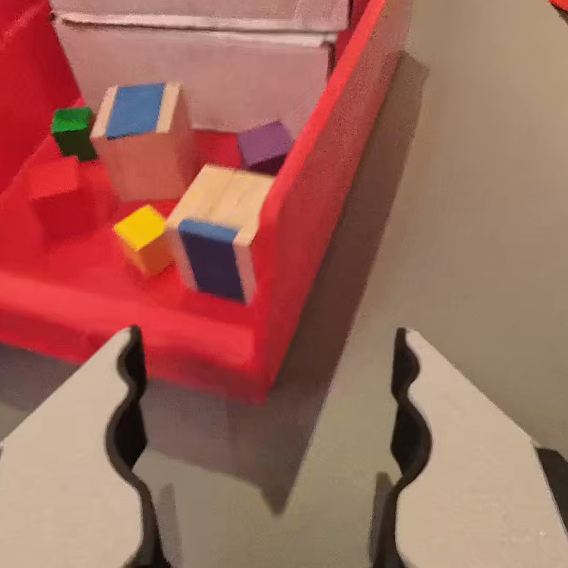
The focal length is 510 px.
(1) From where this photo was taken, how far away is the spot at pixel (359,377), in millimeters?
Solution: 208 mm
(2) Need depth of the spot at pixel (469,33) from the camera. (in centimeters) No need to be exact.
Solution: 37 cm
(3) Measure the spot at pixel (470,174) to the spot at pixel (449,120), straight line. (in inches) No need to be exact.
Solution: 2 in
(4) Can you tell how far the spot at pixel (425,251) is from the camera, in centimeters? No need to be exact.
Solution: 25 cm
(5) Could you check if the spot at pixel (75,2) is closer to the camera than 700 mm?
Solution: yes
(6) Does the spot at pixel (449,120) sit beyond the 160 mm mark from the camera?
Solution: yes
